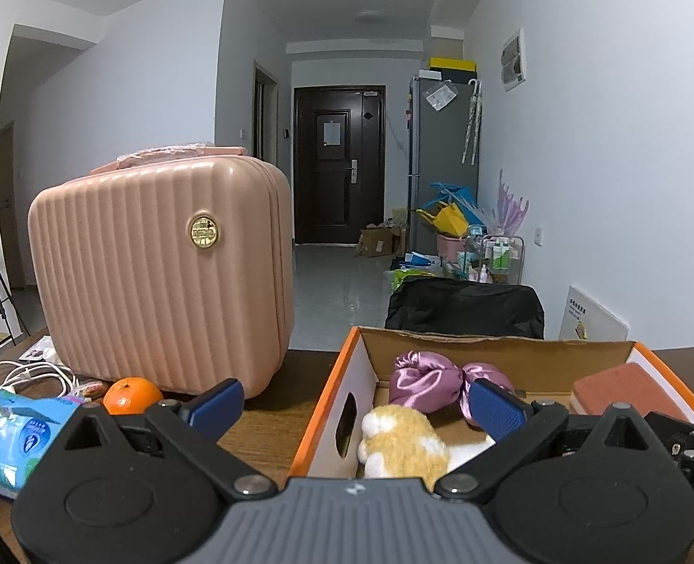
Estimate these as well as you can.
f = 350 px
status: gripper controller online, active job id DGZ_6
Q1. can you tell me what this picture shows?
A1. a robot gripper over a wooden table with a pink ribbed case, an orange, a blue packet and an open box holding a plush toy and a shiny purple cloth item, with a hallway and a dark door behind.

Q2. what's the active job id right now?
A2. it's DGZ_6

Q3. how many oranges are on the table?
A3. just one

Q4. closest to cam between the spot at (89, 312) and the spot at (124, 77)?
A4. the spot at (89, 312)

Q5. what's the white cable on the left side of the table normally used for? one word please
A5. charging

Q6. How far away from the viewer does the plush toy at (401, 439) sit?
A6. approximately 218 mm

